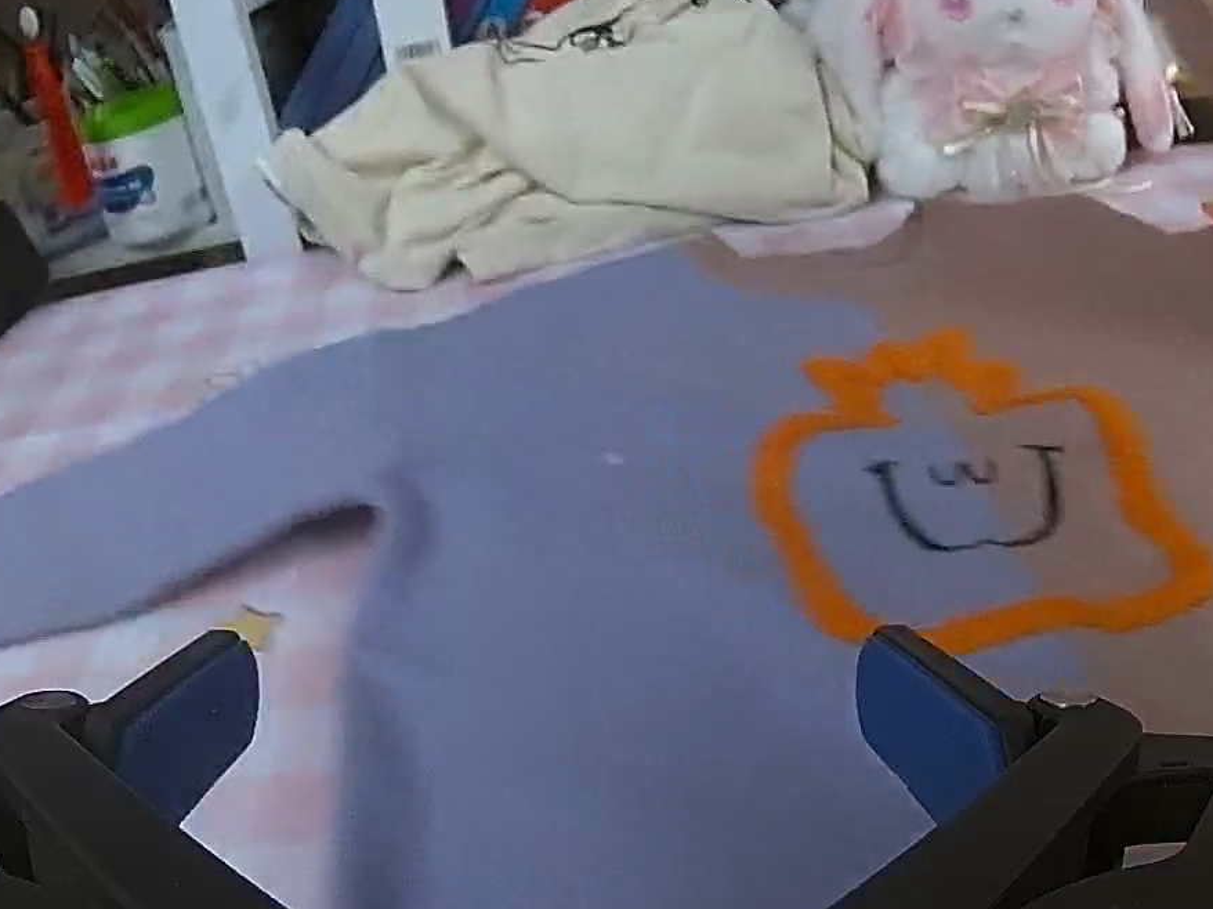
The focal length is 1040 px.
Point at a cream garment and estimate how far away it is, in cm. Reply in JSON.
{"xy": [661, 102], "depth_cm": 56.6}
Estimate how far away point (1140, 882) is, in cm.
6.1
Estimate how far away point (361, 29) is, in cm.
62.2
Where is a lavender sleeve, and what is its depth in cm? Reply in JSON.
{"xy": [84, 546], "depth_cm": 38.3}
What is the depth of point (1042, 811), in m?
0.074
